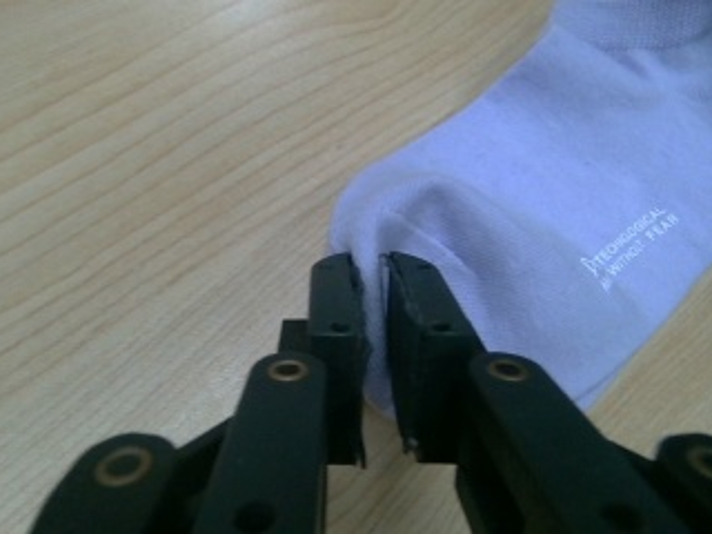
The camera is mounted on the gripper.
Report the depth value at the worktop at (x=72, y=167).

13.8 cm.

So how far away from us is the sock at (x=561, y=210) in this picture?

13.7 cm.

Checking: how far is the surface at (x=668, y=361) from my camera right now?

13.5 cm.

Need to know if the surface at (x=586, y=383) is further from the camera than the surface at (x=101, y=185). Write 1 for yes and 0 for no.

0

In the actual world, the sock at (x=561, y=210) is how far from the worktop at (x=72, y=167)?

14.2 cm.

How far from the surface at (x=101, y=185) is the surface at (x=208, y=285)?

4.6 cm.

quick check: the surface at (x=208, y=285) or the surface at (x=615, y=125) closer to cam?

The surface at (x=208, y=285).

